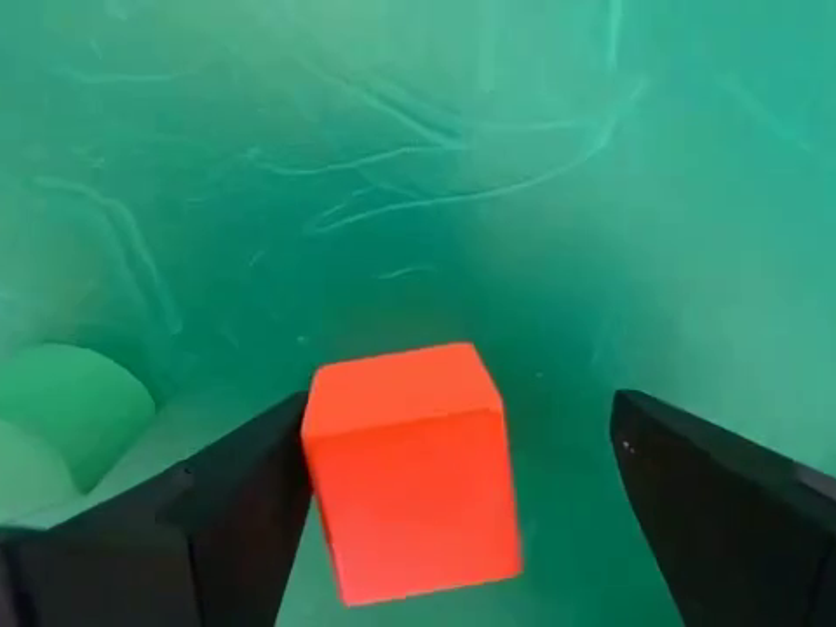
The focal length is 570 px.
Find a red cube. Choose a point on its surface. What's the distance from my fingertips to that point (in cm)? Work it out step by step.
Where the fingertips would meet: pixel (461, 411), depth ≈ 10.9 cm
Red cube: pixel (410, 467), depth ≈ 8.4 cm
Forward = object depth - fingertip depth = 8.4 - 10.9 = -2.5 cm
Right of the fingertips ≈ -1.0 cm
Down from the fingertips ≈ 0.4 cm
Straight-line distance = √(forward² + right² + down²) = √((-2.5)² + (-1.0)² + 0.4²) = 2.7 cm
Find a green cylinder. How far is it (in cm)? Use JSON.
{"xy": [6, 434], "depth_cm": 7.5}
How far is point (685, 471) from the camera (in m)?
0.081
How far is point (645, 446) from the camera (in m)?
0.092
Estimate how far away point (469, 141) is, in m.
0.101
